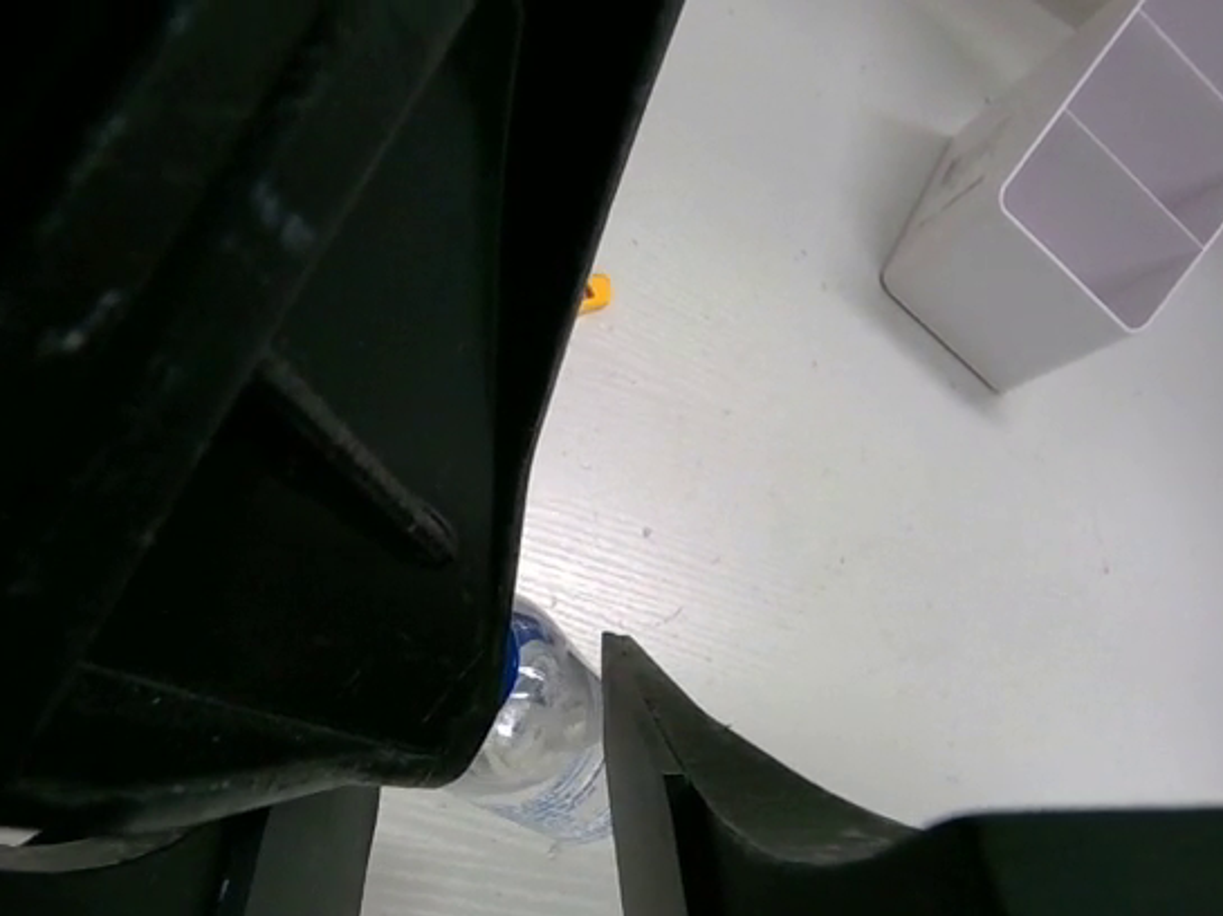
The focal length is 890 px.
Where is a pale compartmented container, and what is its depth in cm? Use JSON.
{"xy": [1071, 207], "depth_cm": 40.5}
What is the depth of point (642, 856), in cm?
9.8
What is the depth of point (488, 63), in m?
0.062
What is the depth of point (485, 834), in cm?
29.2
